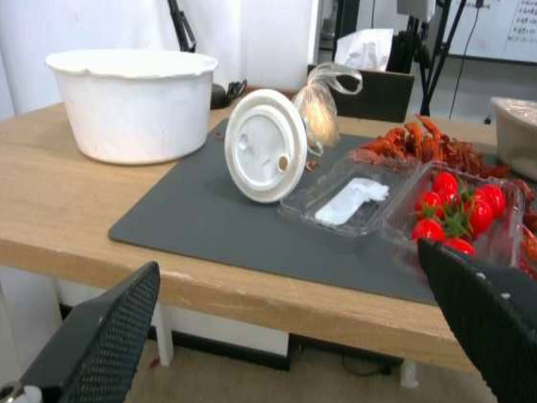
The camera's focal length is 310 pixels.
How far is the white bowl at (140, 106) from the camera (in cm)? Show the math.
Real size ~ 18.5 cm
Edge pixels: (65, 106), (209, 106)
Size in pixels = 209 - 65 = 144 px
Distance from the camera = focal length * real size / size in pixels = 310 * 18.5 / 144 = 39.8 cm
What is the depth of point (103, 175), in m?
0.39
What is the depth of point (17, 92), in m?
0.97
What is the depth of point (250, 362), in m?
1.22
